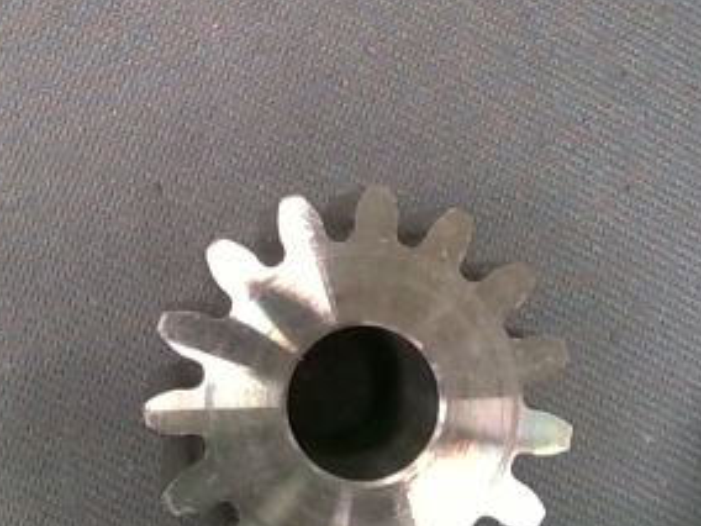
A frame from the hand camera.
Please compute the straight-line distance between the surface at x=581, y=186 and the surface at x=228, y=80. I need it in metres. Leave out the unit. 0.048
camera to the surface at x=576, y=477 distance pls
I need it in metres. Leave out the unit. 0.128
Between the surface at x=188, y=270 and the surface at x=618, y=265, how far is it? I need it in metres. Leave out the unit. 0.056
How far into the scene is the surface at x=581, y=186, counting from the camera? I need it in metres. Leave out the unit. 0.128
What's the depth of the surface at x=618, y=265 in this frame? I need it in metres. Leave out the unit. 0.129
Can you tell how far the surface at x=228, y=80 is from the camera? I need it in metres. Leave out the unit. 0.121
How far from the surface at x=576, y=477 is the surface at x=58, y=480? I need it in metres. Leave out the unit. 0.065
